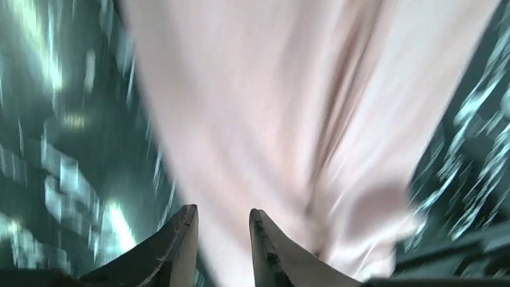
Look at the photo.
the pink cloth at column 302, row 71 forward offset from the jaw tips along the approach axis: 0.079 m.
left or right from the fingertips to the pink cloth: Right.
